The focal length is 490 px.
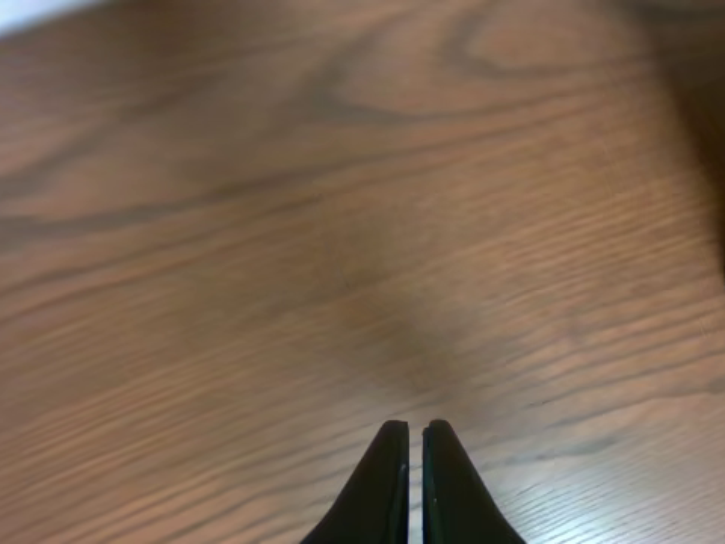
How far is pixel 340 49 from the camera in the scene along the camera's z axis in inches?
11.60

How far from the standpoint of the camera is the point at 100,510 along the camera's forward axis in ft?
0.932

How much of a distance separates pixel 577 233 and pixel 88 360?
29.1 cm

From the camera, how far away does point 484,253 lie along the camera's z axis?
28.5 centimetres

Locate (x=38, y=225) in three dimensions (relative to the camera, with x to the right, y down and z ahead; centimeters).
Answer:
(-18.1, -2.6, 29.4)

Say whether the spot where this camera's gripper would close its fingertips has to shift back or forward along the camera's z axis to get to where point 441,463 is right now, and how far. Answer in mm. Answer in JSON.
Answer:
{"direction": "back", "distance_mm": 21}

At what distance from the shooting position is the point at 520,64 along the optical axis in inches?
11.45

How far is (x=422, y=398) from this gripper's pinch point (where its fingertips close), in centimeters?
19.3

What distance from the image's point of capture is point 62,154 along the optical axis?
29.6 centimetres

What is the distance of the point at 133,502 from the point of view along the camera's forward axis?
0.284m

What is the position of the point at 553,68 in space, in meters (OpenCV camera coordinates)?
(0.117, -0.125, 0.290)

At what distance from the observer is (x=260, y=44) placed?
296 millimetres

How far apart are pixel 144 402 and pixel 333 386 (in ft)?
0.345

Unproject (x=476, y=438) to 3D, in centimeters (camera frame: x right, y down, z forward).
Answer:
(6.7, 9.7, 28.0)

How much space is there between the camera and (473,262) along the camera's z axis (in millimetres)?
285

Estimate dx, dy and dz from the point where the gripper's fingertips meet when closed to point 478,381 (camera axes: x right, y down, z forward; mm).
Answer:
(59, 30, 187)

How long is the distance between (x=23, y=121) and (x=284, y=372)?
0.675ft

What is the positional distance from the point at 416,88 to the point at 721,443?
28.4 centimetres

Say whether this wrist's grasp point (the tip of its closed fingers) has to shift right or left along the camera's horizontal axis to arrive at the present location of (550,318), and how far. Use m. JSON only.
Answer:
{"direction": "right", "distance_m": 0.103}

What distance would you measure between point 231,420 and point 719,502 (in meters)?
0.294

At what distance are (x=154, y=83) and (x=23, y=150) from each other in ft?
0.269

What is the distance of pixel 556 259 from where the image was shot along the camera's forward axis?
28.4 centimetres
